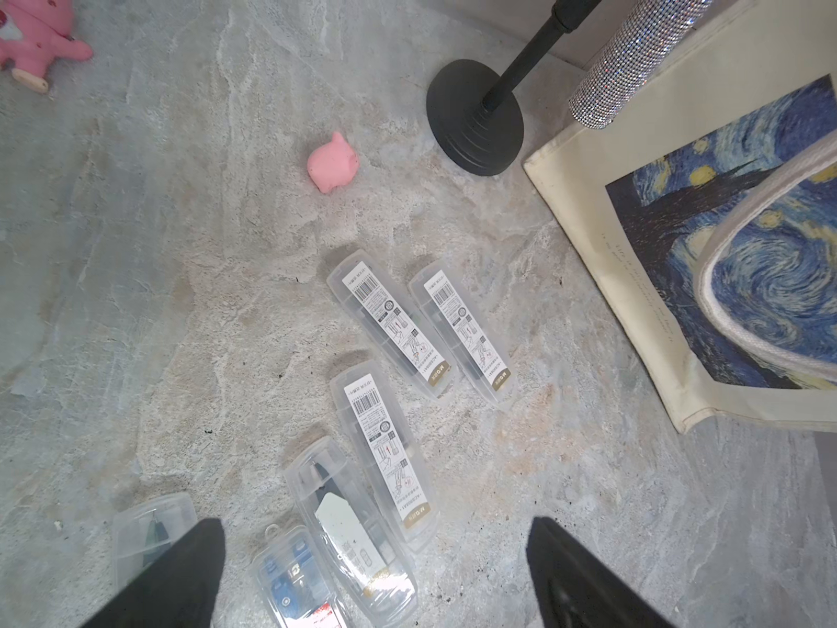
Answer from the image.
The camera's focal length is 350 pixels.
**Which way, right or left, should you tell someone standing behind the camera and facing the same way to turn so the pink pig toy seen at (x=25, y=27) is straight ahead?
(1) left
(2) right**
1

**In a per-half count of items, which half's total, left or right, does the pink pig toy not add to?
(1) right
(2) left**
1

